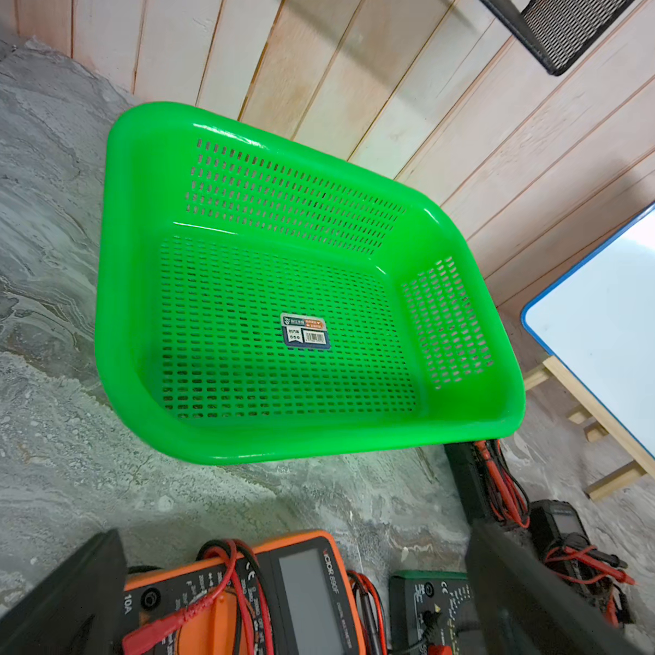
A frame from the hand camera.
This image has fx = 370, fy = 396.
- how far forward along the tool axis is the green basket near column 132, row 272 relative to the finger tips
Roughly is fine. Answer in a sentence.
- The green basket lies ahead of the gripper tips, along the gripper axis, by 6 inches.
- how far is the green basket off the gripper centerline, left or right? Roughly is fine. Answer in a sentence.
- The horizontal offset in the image from the tool tip to the green basket is 4 inches to the left.
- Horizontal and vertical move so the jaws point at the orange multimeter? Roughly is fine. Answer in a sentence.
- In the plane normal to the approach direction, the tool must move to align with the orange multimeter by 0 inches to the left and 6 inches down.
